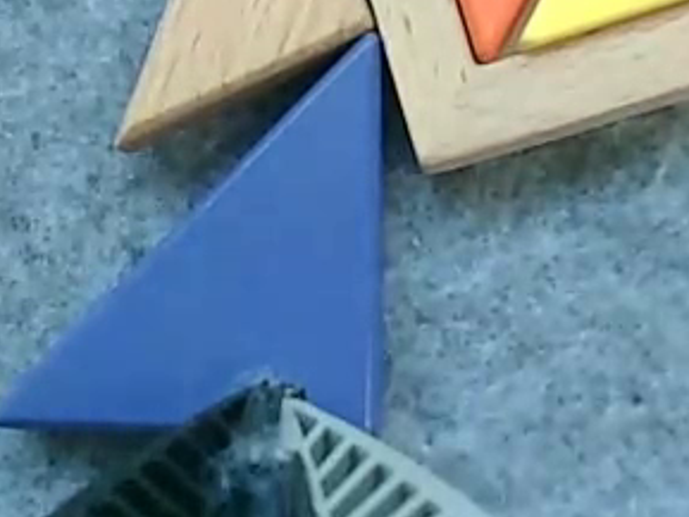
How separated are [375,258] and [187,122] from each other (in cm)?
2.8

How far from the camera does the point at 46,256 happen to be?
0.446 ft

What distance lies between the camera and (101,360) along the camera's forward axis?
12.4 cm

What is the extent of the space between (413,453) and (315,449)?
0.022m

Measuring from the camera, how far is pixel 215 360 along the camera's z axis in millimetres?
123

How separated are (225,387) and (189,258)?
0.050ft

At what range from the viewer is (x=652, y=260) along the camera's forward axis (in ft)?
0.414

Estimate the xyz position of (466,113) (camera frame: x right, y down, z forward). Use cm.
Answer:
(1.4, -1.6, 12.1)

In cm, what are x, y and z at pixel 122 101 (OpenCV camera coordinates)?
(-2.8, -2.0, 13.6)

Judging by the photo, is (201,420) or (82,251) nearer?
(201,420)

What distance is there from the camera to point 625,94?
0.119 m

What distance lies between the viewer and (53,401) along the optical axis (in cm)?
12.5

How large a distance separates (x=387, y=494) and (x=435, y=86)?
0.047m

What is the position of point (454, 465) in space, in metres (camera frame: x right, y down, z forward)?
(0.013, 0.025, 0.128)

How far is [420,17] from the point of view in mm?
122

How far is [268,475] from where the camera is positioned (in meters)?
0.112

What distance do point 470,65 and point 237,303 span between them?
0.124 ft

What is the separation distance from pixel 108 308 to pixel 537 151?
0.176 ft

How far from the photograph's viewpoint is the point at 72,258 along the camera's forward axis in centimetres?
13.6
